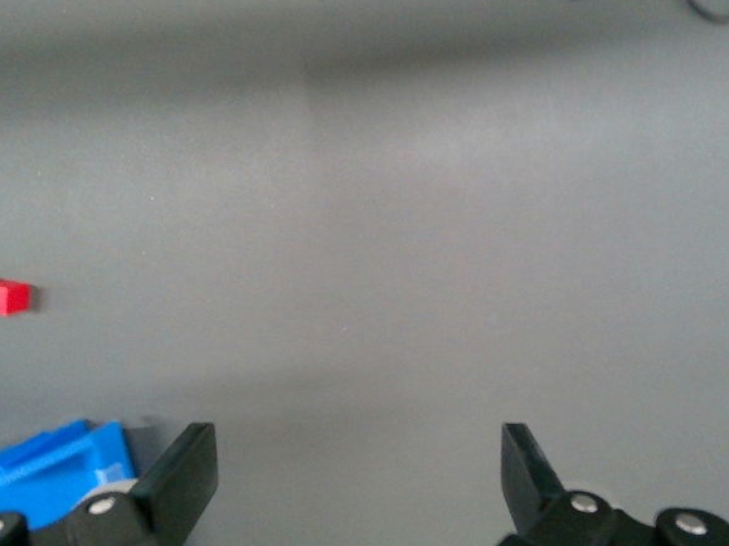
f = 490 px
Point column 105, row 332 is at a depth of 25 inches.
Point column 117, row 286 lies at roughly 25 inches from the camera.
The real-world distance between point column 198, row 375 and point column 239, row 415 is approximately 3 inches.
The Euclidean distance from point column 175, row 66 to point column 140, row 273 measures 10 inches.
